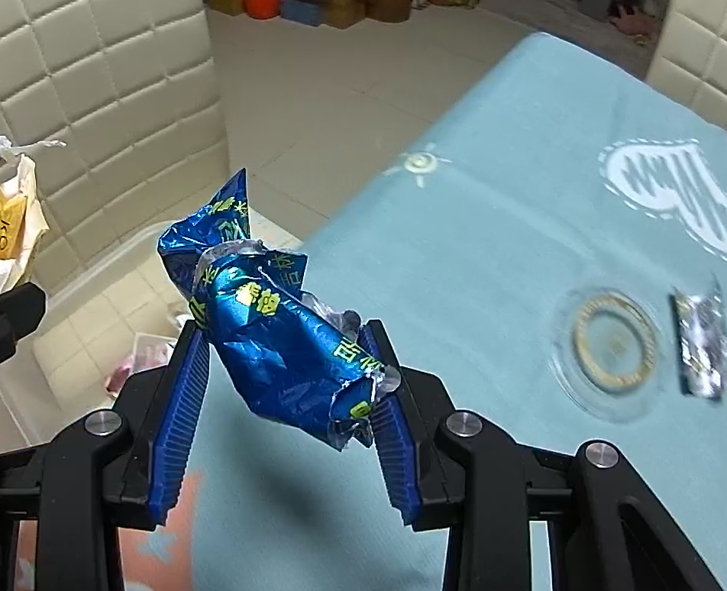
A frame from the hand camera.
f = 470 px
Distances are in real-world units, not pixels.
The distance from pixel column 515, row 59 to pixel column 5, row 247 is 47cm.
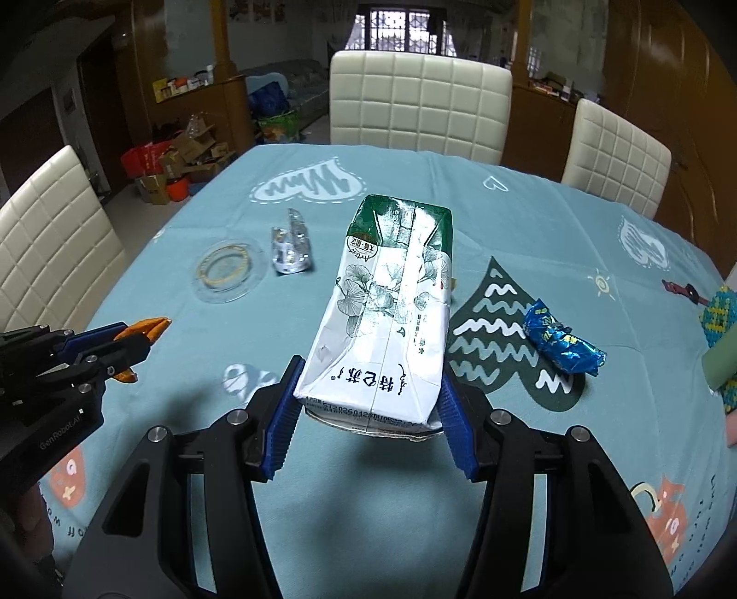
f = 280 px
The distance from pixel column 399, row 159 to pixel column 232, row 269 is 34cm.
